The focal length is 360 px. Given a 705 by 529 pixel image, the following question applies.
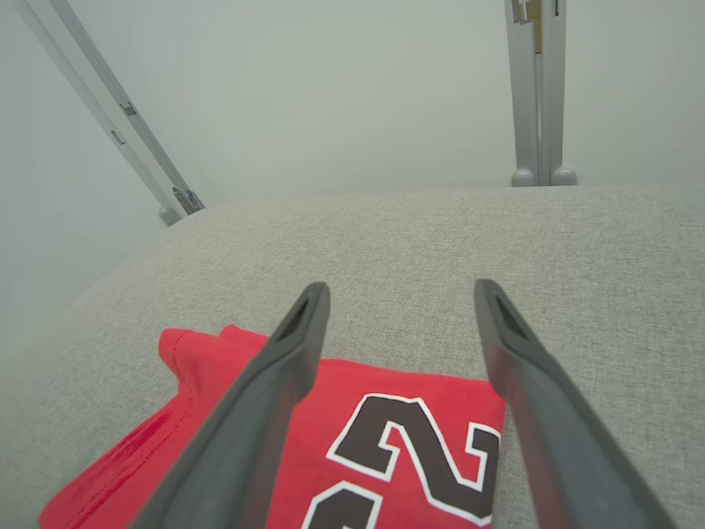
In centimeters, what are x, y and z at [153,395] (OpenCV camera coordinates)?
(-15.4, 10.2, 29.4)

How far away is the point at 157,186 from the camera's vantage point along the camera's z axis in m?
1.068

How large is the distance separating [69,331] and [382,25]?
24.11 inches

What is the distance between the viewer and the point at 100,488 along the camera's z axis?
0.689ft

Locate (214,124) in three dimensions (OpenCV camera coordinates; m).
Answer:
(-0.340, -0.345, 0.920)

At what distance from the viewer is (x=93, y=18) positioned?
871 mm

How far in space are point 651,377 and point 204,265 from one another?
16.42 inches

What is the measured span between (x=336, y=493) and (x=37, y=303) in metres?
1.005

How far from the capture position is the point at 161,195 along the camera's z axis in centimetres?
107.9

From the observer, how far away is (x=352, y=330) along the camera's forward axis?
0.882 ft

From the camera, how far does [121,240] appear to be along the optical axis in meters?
1.006

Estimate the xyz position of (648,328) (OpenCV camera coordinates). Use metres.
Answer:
(0.170, 0.037, 0.191)

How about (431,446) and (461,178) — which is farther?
(461,178)

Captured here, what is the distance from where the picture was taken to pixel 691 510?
5.11 inches

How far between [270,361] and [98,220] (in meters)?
1.087

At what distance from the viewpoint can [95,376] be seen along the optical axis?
343mm

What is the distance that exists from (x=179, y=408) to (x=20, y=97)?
0.924 m

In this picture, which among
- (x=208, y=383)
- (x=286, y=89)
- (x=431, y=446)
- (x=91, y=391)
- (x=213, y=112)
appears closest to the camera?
(x=431, y=446)

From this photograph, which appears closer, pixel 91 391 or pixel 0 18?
pixel 91 391

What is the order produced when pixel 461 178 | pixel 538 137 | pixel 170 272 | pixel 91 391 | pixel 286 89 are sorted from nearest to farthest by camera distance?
pixel 91 391 < pixel 170 272 < pixel 538 137 < pixel 461 178 < pixel 286 89

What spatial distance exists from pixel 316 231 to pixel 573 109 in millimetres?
443

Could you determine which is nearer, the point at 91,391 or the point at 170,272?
the point at 91,391

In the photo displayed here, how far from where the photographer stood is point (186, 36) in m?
0.780
